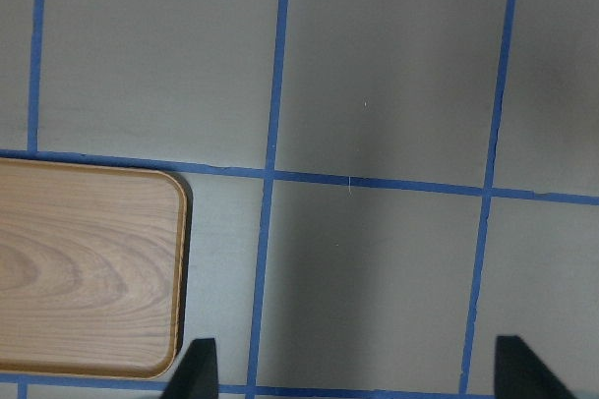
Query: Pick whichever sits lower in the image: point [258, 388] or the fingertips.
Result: Point [258, 388] is lower in the image.
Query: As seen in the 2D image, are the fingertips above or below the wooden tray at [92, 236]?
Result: The fingertips appear below the wooden tray at [92, 236] in the 2D image.
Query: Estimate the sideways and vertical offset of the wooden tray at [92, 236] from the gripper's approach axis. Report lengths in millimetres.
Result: The sideways and vertical offset from the gripper's axis to the wooden tray at [92, 236] is 247 mm to the left and 30 mm down.
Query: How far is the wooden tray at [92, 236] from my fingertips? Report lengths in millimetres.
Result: The wooden tray at [92, 236] is located 400 mm from the end effector's fingertips.
